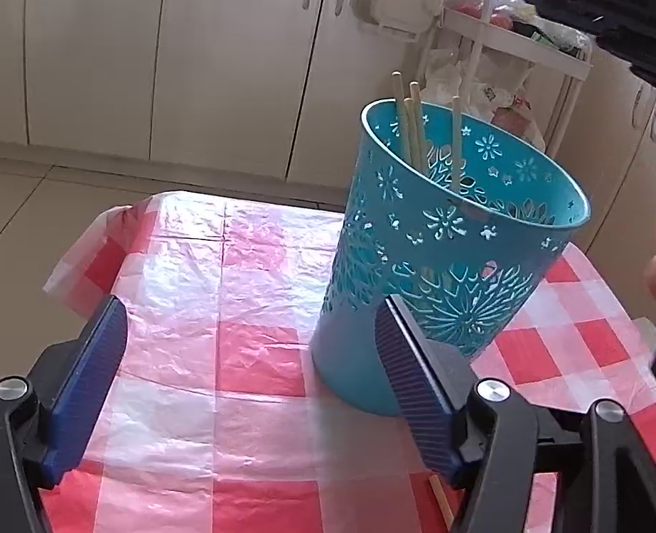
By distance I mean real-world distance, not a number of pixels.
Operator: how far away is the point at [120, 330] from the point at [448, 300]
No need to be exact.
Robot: roughly 14 centimetres
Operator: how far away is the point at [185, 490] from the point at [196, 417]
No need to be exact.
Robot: roughly 5 centimetres
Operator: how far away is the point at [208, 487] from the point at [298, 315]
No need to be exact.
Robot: roughly 14 centimetres
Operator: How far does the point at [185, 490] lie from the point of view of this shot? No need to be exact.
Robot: roughly 19 centimetres
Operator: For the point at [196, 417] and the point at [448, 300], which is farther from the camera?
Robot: the point at [196, 417]
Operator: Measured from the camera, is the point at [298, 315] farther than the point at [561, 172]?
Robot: yes
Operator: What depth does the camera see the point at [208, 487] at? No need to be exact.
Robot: roughly 20 centimetres
